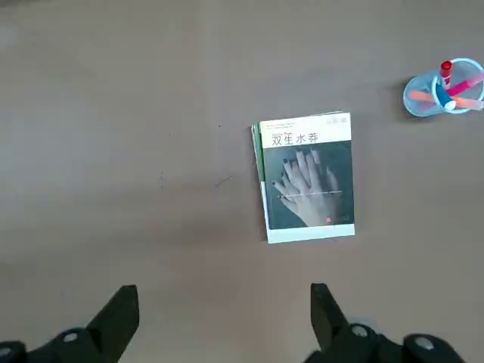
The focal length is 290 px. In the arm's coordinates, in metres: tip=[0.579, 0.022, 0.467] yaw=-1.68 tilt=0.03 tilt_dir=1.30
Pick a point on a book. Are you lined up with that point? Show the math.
Book: at (308, 175)
Where the gripper would land: (246, 184)
Offset right in the picture ≈ 0.119 m
Offset up in the picture ≈ 0.024 m
Picture right, in the arm's axes = (cos(yaw), sin(yaw)) = (cos(-1.68), sin(-1.68)) = (-0.109, -0.994)
Picture up, in the arm's axes = (-sin(yaw), cos(yaw)) = (0.994, -0.109)
Move = offset right × picture right + offset up × picture up = 0.119 × (-0.109, -0.994) + 0.024 × (0.994, -0.109) = (0.011, -0.121) m
New position = tip + move = (0.579, 0.022) + (0.011, -0.121) = (0.590, -0.099) m
Length of the move = √(0.011² + (-0.121)²) = 0.121 m
Lined up (within 0.02 m)? 0.121 ≥ 0.02, so no
